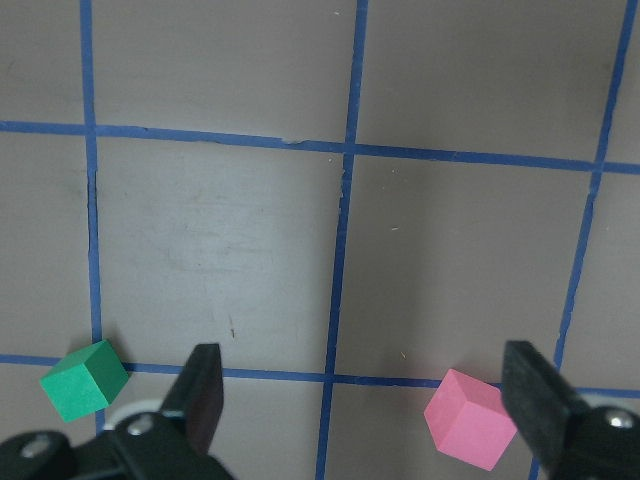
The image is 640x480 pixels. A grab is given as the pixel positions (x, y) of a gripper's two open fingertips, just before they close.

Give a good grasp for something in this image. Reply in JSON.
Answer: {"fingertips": [[82, 333], [118, 407]]}

